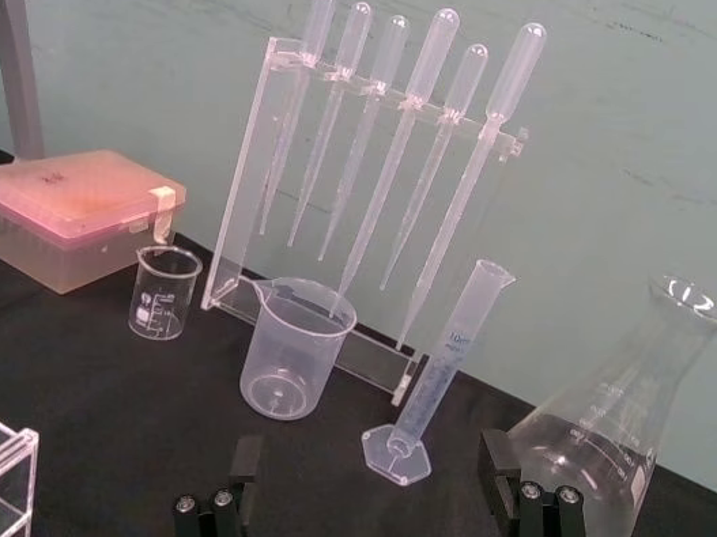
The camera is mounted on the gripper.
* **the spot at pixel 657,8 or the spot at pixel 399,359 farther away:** The spot at pixel 657,8
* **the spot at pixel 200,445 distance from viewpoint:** 28 cm
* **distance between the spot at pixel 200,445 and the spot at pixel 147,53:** 60 cm
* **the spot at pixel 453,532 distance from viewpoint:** 29 cm
